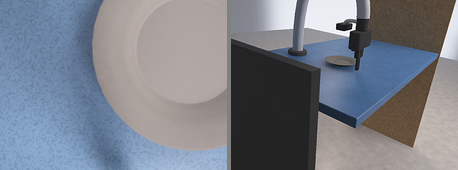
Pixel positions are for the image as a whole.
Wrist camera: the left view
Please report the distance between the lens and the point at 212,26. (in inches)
6.0 inches
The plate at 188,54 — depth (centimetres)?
15.2 centimetres
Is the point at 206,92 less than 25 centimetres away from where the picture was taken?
yes
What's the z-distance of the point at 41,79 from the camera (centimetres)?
15.6 centimetres
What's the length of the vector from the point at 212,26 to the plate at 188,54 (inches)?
1.2 inches
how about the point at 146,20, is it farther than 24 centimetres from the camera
no
